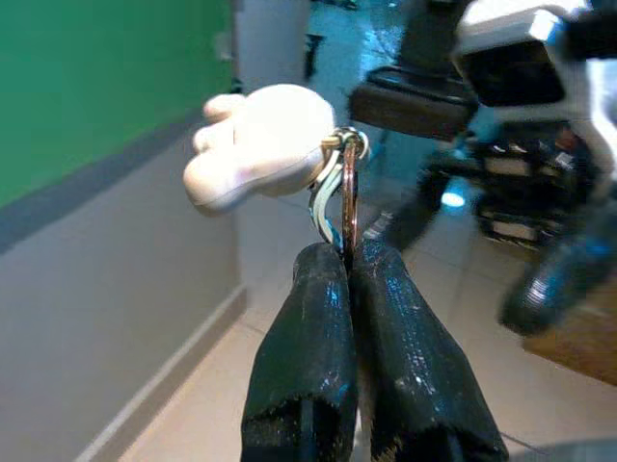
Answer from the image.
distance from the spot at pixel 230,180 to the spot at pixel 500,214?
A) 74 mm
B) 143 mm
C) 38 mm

B

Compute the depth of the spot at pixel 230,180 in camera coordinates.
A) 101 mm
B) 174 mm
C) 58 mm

A

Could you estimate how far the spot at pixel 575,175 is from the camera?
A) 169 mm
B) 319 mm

A

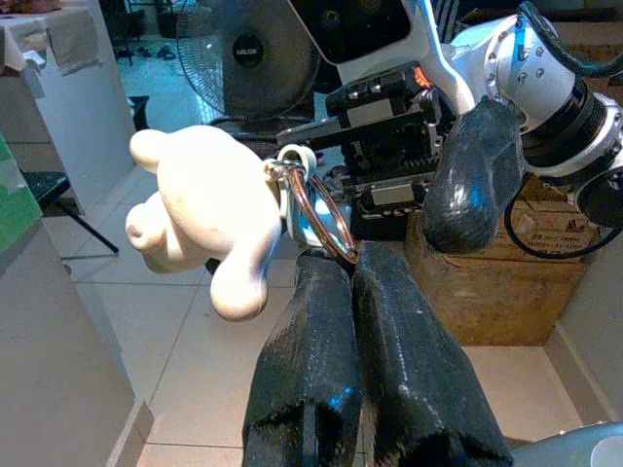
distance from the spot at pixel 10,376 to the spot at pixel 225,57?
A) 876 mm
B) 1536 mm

A

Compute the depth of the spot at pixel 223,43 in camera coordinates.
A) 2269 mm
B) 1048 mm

B

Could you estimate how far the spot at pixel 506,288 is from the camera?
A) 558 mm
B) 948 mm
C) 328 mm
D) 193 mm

B

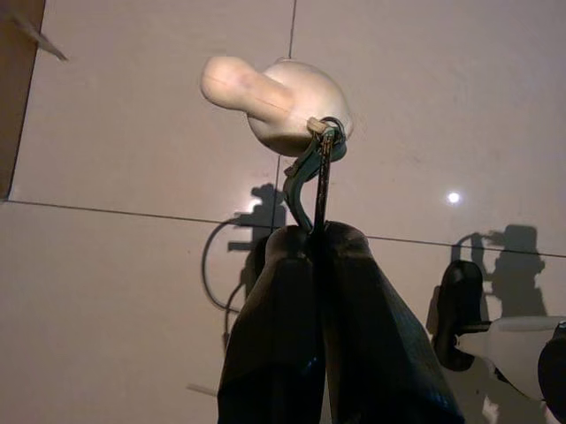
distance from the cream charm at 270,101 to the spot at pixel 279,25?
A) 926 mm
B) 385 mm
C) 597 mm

C

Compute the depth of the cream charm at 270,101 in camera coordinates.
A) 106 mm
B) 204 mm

A

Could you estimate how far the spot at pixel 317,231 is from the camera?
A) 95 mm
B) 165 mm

A

